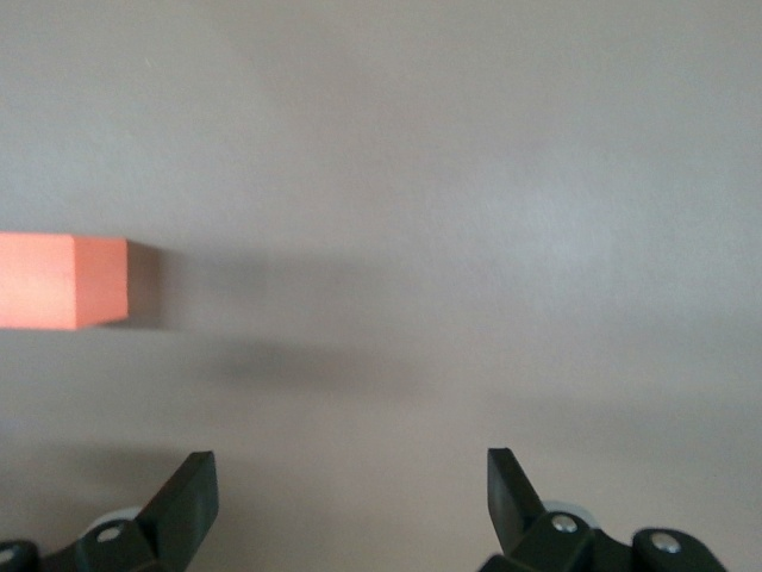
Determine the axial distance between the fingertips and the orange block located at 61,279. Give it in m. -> About 0.144 meters along the axis.
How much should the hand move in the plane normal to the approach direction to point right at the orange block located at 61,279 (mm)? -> The gripper should go 200 millimeters to the left and 49 millimeters up.
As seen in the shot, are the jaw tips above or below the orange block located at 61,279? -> The jaw tips appear below the orange block located at 61,279 in the shot.
